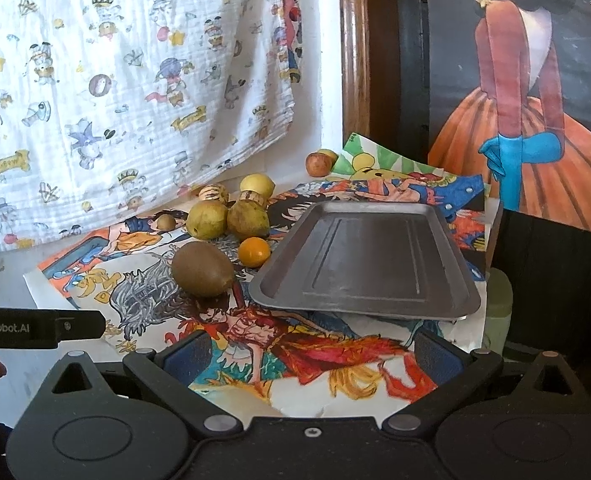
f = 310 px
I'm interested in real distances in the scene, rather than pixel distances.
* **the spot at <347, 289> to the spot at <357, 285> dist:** 1.2 cm
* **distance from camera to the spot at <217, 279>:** 27.7 cm
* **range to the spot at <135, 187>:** 44.5 cm
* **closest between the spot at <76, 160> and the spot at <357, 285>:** the spot at <357, 285>
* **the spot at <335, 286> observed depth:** 30.3 cm
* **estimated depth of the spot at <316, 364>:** 20.8 cm
